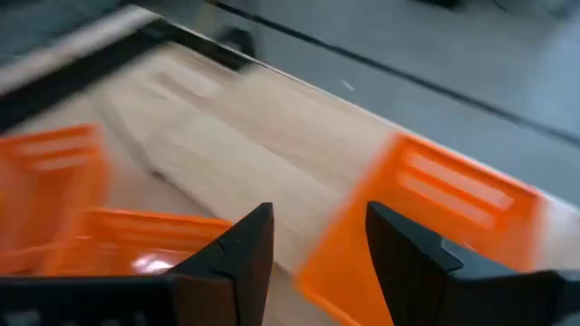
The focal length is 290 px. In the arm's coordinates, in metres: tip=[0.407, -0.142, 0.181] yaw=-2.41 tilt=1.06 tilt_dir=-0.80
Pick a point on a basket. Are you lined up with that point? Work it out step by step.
Basket: at (53, 167)
Going straight down, the gripper lands at: (324, 312)
Offset right in the picture ≈ -0.307 m
Offset up in the picture ≈ 0.159 m
Picture right, in the arm's axes = (cos(yaw), sin(yaw)) = (cos(-2.41), sin(-2.41)) = (-0.744, -0.668)
Picture up, in the arm's axes = (-sin(yaw), cos(yaw)) = (0.668, -0.744)
Move = offset right × picture right + offset up × picture up = -0.307 × (-0.744, -0.668) + 0.159 × (0.668, -0.744) = (0.335, 0.087) m
Goal = tip + move = (0.407, -0.142) + (0.335, 0.087) = (0.742, -0.055) m
Length of the move = √(0.335² + 0.087²) = 0.346 m
Lined up (within 0.02 m)? 0.346 ≥ 0.02, so no
